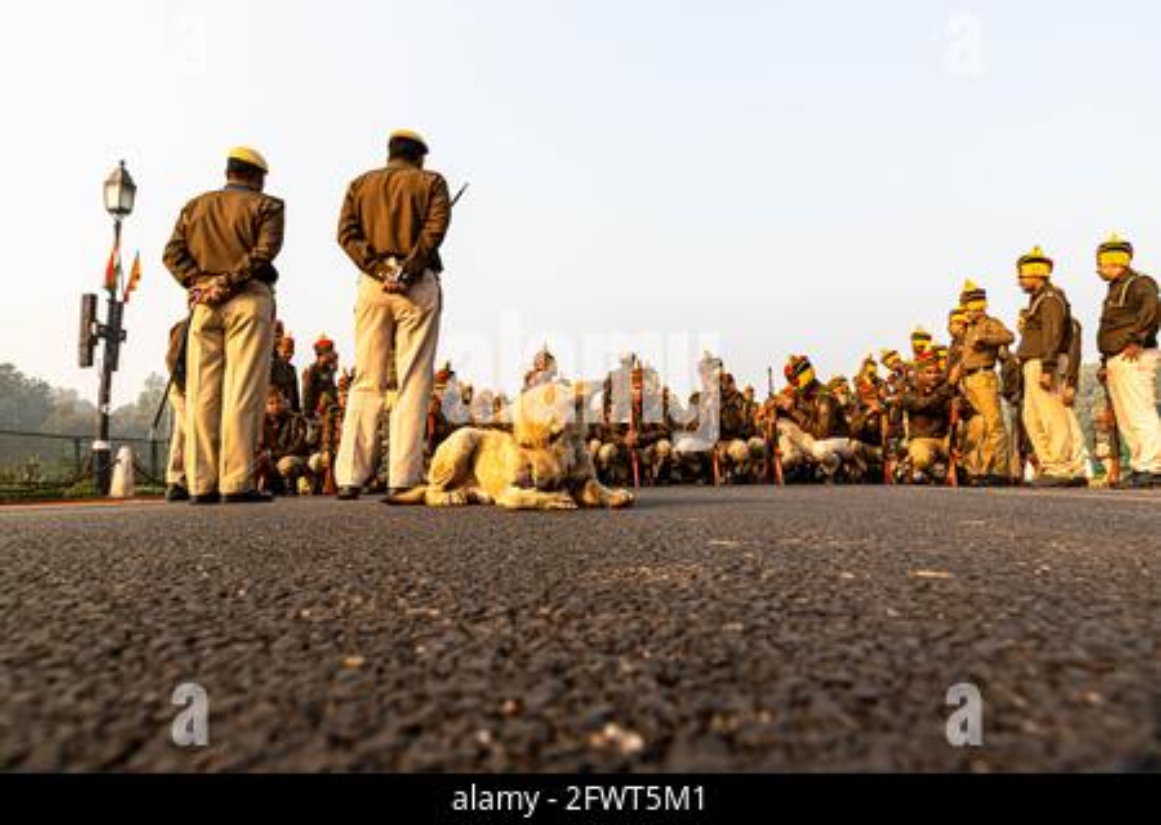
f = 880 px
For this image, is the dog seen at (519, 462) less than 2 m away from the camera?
Nope.
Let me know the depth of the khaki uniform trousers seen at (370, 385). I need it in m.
~4.09 m.
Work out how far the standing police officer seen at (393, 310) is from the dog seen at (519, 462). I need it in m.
~1.05 m.
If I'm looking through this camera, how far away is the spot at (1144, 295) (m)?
~5.94 m.
